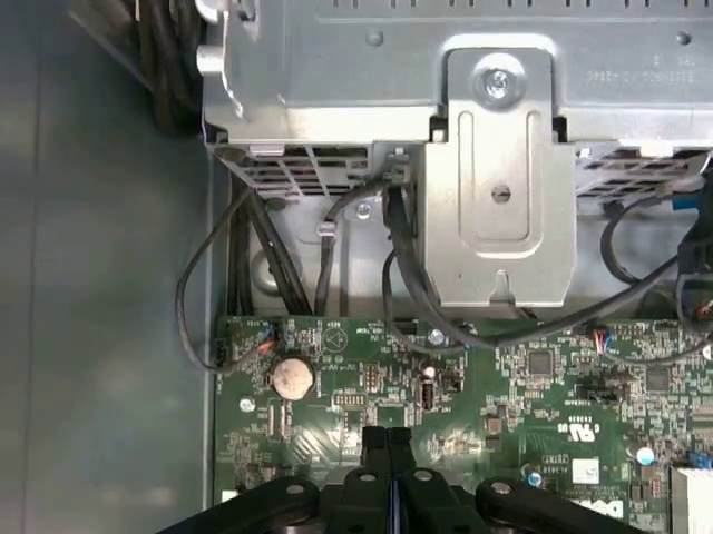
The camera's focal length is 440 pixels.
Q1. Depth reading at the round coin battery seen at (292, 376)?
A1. Around 21.6 centimeters

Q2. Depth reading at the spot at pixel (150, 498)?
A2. Around 16.1 centimeters

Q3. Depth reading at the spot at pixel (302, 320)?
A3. Around 22.3 centimeters

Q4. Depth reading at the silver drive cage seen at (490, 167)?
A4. Around 14.1 centimeters

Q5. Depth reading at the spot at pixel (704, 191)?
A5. Around 17.3 centimeters

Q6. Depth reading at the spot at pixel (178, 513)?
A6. Around 18.6 centimeters

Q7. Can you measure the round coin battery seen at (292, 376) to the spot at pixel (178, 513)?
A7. Around 7.4 centimeters

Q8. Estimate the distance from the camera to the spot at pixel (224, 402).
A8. Around 22.2 centimeters

